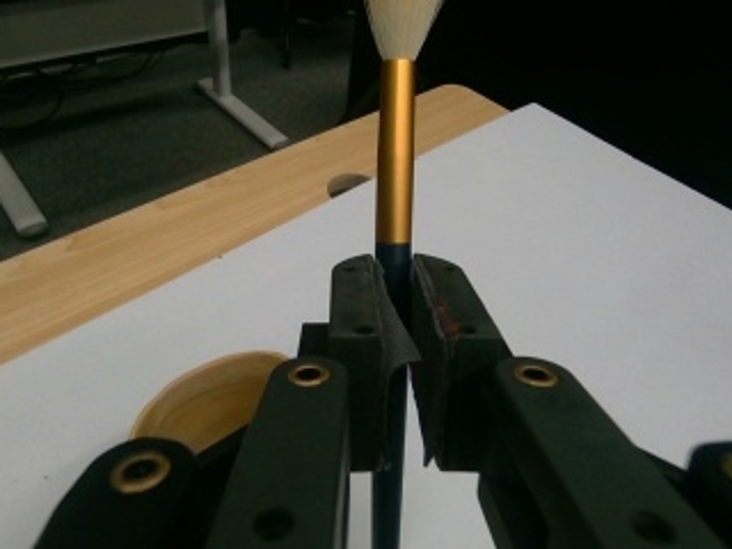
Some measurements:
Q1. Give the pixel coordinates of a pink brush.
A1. I can't find the pink brush in this picture.

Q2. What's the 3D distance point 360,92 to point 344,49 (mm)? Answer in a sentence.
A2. The distance separating point 360,92 and point 344,49 is roughly 818 millimeters.

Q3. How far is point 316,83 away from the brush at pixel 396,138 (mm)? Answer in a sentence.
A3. A string stretched from point 316,83 to the brush at pixel 396,138 would measure 1945 millimeters.

